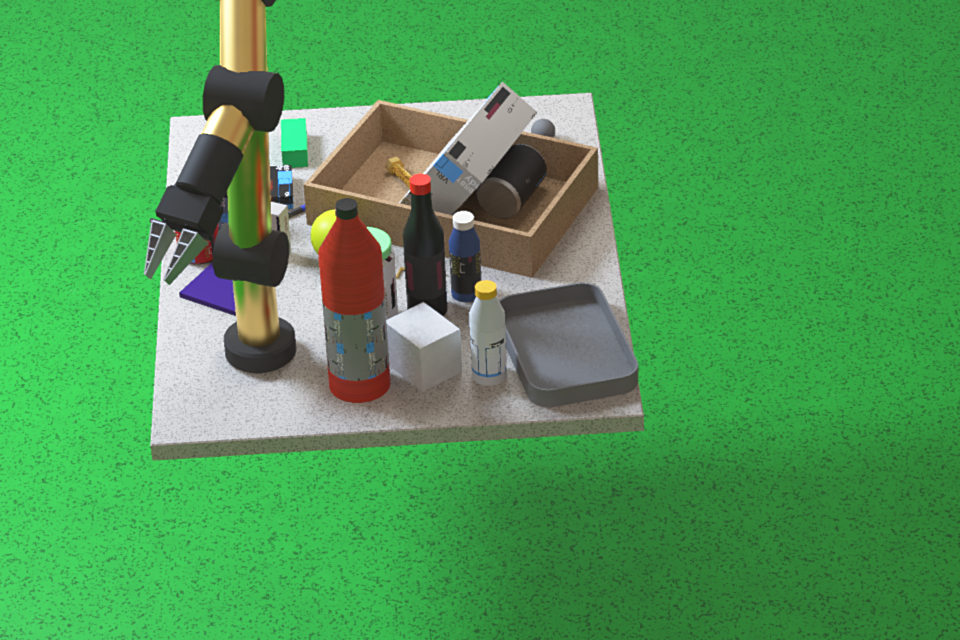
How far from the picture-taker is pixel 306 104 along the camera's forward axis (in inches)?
237.77

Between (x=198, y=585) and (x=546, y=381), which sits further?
(x=198, y=585)

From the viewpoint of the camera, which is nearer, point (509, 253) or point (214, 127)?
point (214, 127)

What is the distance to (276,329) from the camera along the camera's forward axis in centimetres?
410.9

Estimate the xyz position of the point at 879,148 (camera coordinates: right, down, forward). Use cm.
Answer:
(81.6, -35.0, 582.8)

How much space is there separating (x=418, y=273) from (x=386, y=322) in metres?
0.155

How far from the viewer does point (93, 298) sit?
216.60 inches

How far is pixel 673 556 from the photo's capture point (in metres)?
4.842

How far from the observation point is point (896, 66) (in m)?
6.080

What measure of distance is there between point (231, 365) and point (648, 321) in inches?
56.28

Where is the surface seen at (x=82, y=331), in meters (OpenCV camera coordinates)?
(-0.754, 0.022, 5.417)

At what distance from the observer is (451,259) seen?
165.37 inches

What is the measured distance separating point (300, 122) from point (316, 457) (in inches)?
29.68

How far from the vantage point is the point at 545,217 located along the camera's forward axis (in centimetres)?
427.3

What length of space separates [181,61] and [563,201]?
81.00 inches

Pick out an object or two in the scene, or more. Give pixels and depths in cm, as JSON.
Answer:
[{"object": "box", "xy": [424, 346], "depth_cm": 402.2}, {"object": "ball", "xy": [543, 128], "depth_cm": 454.6}]

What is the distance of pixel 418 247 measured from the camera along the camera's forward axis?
4.121 metres
